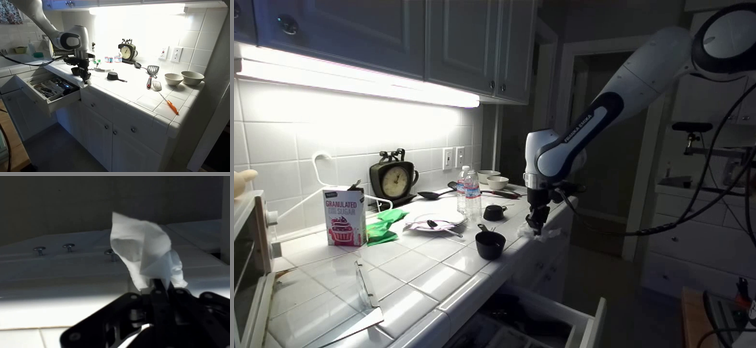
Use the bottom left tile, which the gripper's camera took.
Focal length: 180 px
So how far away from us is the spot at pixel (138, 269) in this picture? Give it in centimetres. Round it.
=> roughly 15 cm
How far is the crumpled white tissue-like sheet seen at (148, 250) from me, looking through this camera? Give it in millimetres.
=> roughly 144 mm
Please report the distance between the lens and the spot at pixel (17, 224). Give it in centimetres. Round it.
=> roughly 115 cm
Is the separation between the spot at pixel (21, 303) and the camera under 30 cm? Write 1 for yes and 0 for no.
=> 1
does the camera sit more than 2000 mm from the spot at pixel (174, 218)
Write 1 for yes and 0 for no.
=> 0
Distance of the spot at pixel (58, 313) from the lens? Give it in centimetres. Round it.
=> roughly 19 cm
